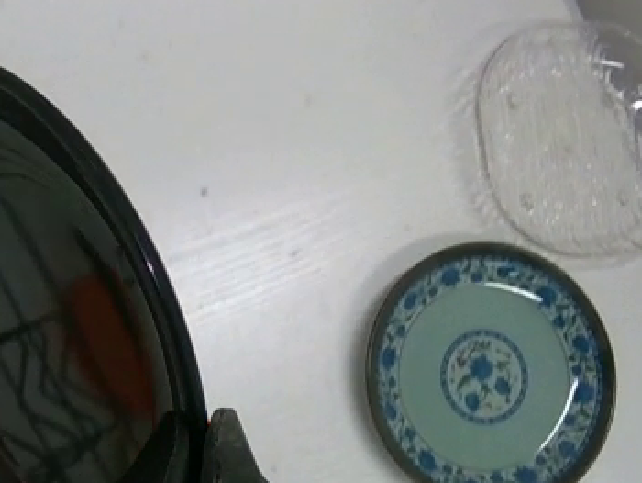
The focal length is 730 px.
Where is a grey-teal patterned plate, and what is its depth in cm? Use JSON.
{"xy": [492, 381], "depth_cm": 41.5}
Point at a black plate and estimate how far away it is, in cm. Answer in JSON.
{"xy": [24, 325], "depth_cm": 18.2}
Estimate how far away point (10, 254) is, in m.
0.176
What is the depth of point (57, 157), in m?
0.151
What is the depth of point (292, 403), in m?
0.395
